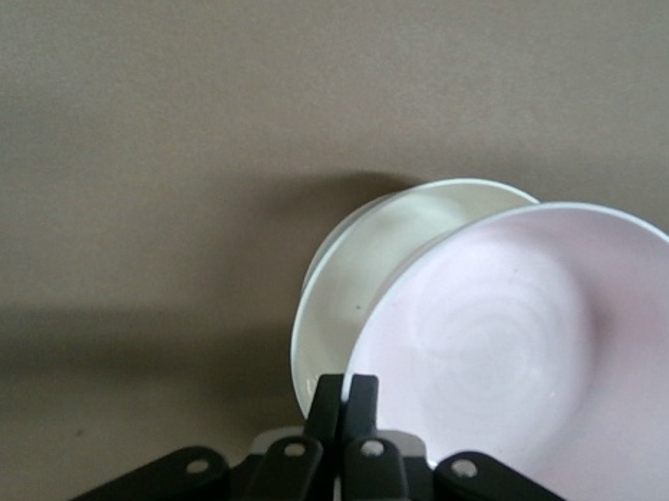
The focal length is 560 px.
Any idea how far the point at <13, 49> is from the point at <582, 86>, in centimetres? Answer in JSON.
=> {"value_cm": 22.0}
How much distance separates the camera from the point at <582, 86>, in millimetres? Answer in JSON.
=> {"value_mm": 234}
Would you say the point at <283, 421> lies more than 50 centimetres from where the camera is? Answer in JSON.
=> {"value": false}
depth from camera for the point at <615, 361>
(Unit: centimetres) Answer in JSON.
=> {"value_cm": 19.0}
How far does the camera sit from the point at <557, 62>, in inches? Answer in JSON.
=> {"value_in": 9.0}
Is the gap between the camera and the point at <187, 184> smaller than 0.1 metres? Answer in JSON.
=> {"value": false}
